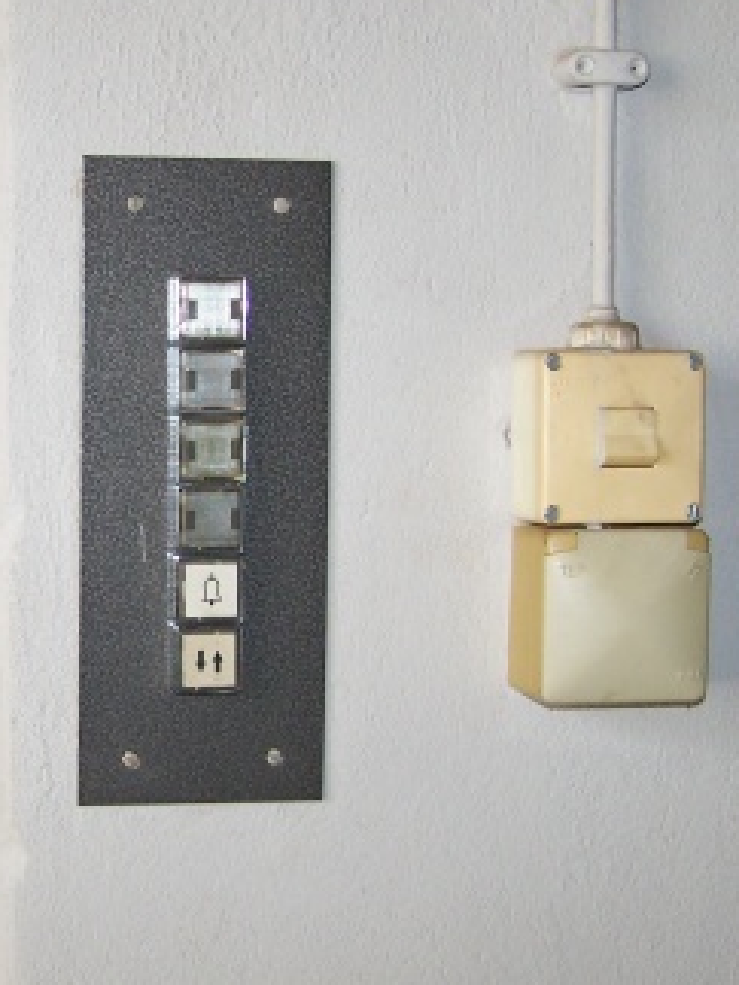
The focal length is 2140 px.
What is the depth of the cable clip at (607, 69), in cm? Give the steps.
Edges: (553, 69), (650, 69)
Actual span ≈ 3.8 cm
Span in the image = 650 - 553 = 97 px
Depth = focal length * actual span / span in the image = 2140 * 3.8 / 97 = 83.8 cm
